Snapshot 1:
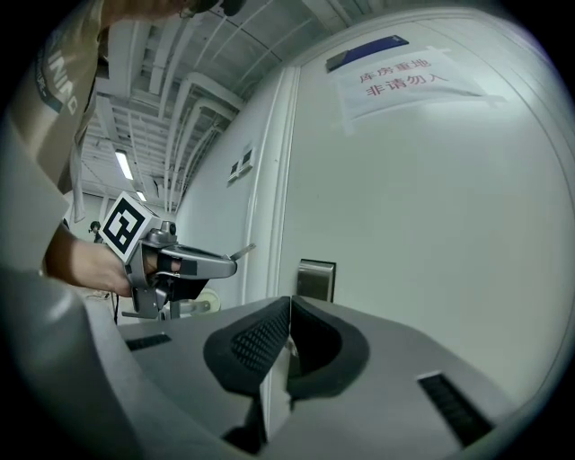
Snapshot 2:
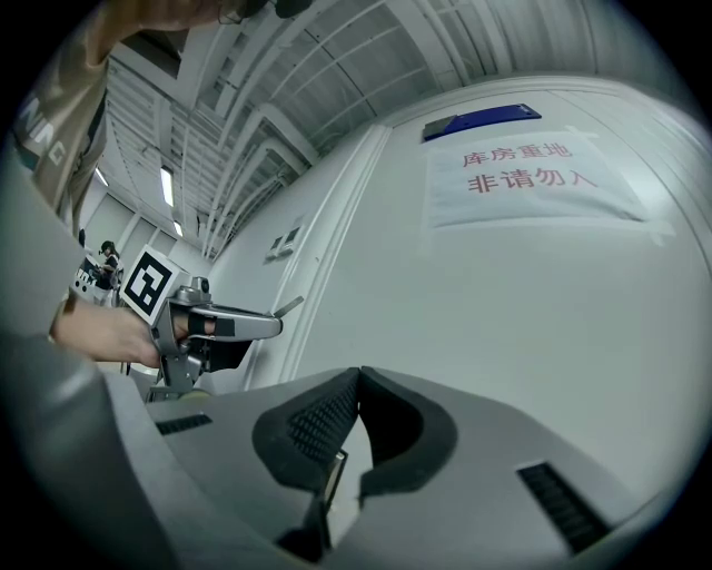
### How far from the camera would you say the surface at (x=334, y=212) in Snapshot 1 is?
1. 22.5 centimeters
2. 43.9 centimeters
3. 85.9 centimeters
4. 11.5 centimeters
1

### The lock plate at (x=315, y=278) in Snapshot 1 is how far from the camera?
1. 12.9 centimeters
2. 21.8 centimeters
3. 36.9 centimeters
2

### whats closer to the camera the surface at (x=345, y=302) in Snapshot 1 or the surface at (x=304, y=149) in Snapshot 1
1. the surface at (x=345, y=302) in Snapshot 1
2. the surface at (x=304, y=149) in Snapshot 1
1

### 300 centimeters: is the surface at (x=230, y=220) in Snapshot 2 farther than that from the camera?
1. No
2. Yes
1

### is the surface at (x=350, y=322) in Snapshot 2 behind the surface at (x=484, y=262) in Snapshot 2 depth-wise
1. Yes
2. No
1

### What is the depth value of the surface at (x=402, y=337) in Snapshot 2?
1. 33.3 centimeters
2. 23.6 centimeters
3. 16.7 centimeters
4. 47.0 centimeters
3

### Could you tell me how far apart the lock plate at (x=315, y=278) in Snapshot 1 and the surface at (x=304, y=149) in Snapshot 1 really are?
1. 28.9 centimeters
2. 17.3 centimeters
1

